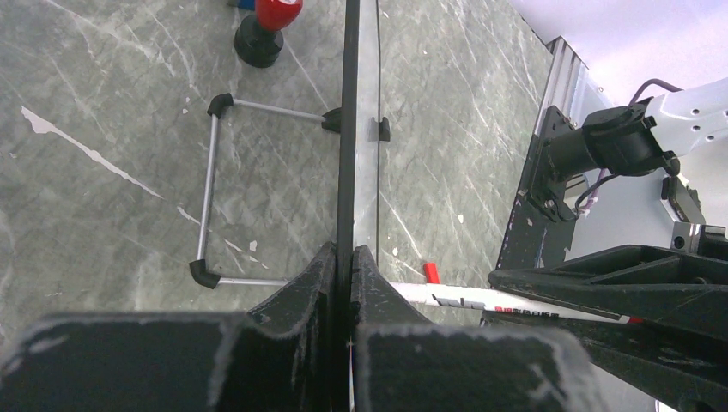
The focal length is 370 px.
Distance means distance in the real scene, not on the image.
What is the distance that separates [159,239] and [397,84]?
0.301 meters

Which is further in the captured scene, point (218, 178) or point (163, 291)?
point (218, 178)

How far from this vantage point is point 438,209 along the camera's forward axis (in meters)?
0.417

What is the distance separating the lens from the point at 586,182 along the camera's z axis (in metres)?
0.582

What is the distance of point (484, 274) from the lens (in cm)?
43.1

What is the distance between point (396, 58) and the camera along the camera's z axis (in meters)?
0.440

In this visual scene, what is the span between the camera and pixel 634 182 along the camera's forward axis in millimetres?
708

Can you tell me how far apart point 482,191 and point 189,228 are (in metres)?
0.340

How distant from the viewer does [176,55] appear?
11.85 inches

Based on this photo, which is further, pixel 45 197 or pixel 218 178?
pixel 218 178

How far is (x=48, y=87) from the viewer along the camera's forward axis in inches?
9.84

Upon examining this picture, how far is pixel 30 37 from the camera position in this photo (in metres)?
0.252

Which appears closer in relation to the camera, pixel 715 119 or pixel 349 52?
pixel 349 52

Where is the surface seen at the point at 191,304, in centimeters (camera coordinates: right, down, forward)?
(-12.3, 6.9, 26.5)

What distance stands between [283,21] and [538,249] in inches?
16.22

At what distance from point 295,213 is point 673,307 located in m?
0.259

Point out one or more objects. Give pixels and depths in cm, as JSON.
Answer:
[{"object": "red-topped black cap", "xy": [264, 30], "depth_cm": 31.3}]

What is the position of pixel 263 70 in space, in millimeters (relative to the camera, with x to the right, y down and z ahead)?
(-91, -127, 341)
